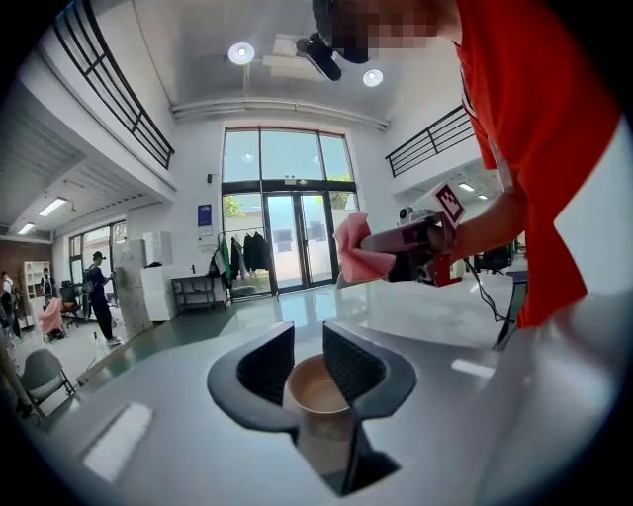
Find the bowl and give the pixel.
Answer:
[316, 395]

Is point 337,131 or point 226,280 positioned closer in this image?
point 226,280

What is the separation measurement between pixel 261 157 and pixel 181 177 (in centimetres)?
203.3

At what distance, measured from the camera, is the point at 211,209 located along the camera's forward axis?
9.091ft

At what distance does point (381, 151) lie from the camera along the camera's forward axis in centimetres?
440.2

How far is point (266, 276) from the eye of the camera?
3.393m

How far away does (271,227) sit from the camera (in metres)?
3.486

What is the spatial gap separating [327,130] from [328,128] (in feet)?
0.329

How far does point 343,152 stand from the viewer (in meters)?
4.293

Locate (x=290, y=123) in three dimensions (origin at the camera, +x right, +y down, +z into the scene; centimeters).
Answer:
(-63.7, -370.0, 351.9)

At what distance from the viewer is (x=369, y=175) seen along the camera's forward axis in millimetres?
4206

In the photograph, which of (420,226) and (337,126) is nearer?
(420,226)

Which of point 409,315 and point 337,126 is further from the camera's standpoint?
point 337,126

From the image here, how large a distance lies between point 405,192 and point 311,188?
10.678 feet

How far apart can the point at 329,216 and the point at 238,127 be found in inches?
144.33

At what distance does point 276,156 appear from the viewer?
11.748ft

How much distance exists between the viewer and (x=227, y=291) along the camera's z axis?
113.66 inches

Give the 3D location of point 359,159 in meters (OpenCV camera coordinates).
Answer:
(1.469, -2.847, 4.124)
